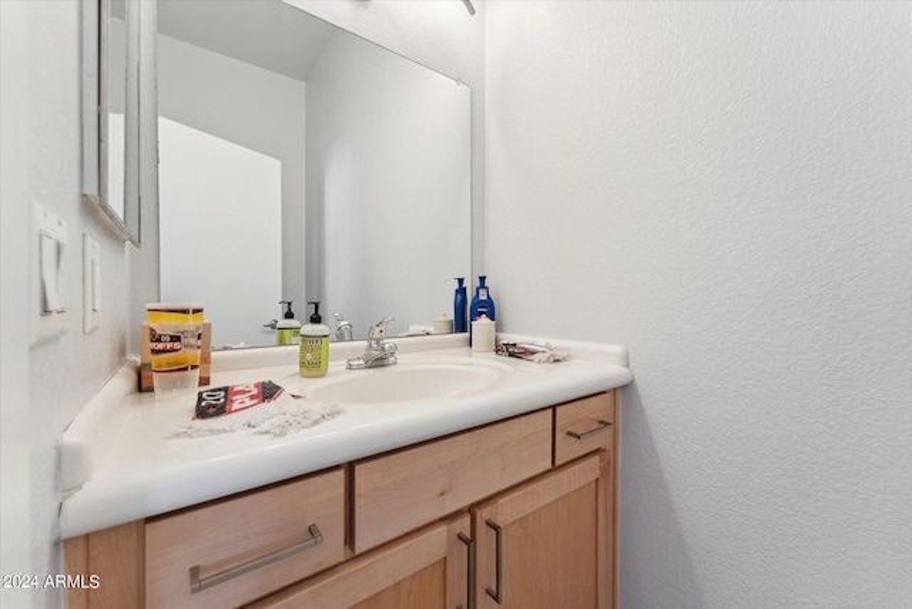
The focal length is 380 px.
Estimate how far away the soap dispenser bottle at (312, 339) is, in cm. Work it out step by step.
Edge pixels: (316, 301), (313, 377)
Real size: about 17.1 cm
Size in pixels = sqrt((316 - 313)^2 + (377 - 301)^2) = 76 px
Distance from the camera = focal length * real size / size in pixels = 380 * 17.1 / 76 = 85.5 cm
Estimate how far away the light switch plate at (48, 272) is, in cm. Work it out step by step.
Edge pixels: (39, 202), (38, 345)
Real size: about 12.5 cm
Size in pixels = sqrt((39 - 38)^2 + (345 - 202)^2) = 143 px
Distance from the camera = focal length * real size / size in pixels = 380 * 12.5 / 143 = 33.2 cm
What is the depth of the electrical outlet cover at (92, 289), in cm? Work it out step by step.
Edge pixels: (90, 236), (90, 333)
Real size: about 12.4 cm
Size in pixels = 333 - 236 = 97 px
Distance from the camera = focal length * real size / size in pixels = 380 * 12.4 / 97 = 48.6 cm
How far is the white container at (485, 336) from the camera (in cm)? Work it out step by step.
Edge pixels: (483, 315), (483, 353)
Real size: about 12.2 cm
Size in pixels = 353 - 315 = 38 px
Distance from the camera = focal length * real size / size in pixels = 380 * 12.2 / 38 = 122.0 cm
